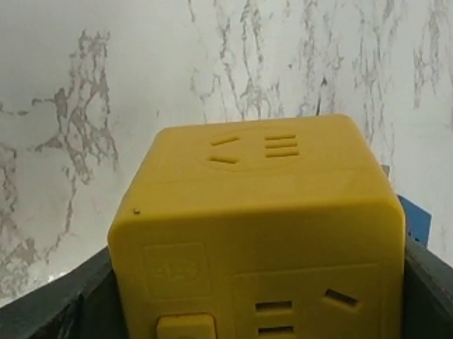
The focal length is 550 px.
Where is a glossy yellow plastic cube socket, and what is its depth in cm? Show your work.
Pixel: (255, 237)
Opposite edges: (119, 287), (402, 266)
Span in pixels = √((402 − 119)² + (287 − 266)²) = 284 px
True span ≈ 5.7 cm
Distance from the camera = focal length × true span / span in pixels = 550 × 5.7 / 284 = 11.0 cm
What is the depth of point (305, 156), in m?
0.13
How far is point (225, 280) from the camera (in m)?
0.11
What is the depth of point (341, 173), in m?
0.12
